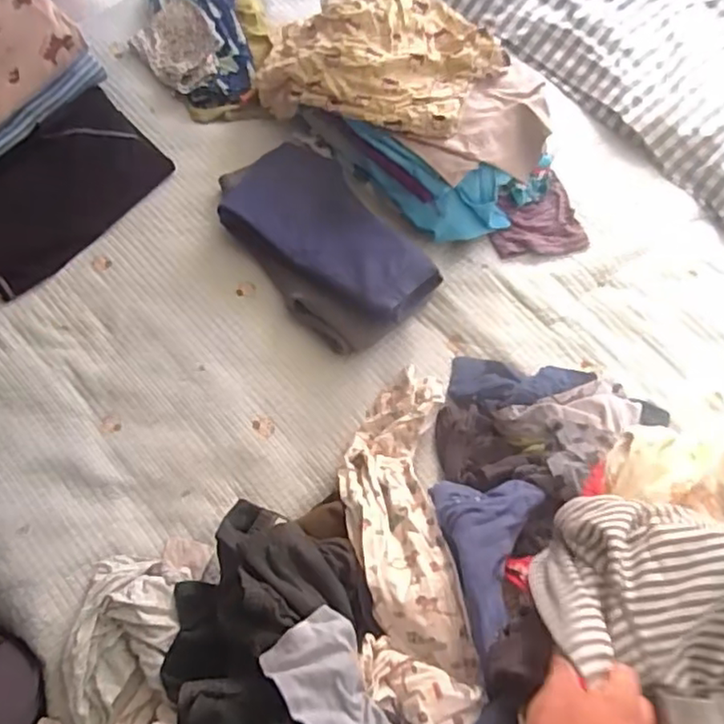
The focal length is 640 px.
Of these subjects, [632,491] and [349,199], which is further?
[349,199]

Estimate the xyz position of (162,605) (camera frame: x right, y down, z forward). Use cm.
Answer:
(-26.2, 31.9, 81.0)

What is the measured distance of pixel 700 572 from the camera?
0.618 meters

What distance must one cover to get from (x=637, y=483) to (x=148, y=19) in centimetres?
120.7

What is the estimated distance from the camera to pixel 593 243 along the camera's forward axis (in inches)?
45.50

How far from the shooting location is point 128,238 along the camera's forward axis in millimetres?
1097

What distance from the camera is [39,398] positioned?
38.16 inches

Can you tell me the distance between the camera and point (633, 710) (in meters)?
0.552

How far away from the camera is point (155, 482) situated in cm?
93.7

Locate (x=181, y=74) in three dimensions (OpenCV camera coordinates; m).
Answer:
(-0.341, -0.537, 1.197)

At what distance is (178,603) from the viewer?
816 millimetres

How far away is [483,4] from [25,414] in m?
1.175

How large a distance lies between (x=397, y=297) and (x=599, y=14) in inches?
31.44

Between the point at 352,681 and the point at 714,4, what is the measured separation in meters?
1.390

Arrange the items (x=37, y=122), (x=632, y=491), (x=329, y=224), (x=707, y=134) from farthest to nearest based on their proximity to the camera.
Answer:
(x=707, y=134), (x=37, y=122), (x=329, y=224), (x=632, y=491)

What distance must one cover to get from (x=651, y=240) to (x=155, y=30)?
1.001 metres

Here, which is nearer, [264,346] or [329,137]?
[264,346]

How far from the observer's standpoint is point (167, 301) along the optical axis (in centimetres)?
105.3

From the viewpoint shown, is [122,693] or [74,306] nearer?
[122,693]

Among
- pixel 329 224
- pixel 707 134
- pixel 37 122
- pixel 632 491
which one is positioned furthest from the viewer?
pixel 707 134

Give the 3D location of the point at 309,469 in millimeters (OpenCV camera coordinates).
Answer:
(-81, 161, 953)

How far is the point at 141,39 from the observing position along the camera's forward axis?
1222 millimetres

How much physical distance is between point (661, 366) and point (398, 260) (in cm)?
45.9
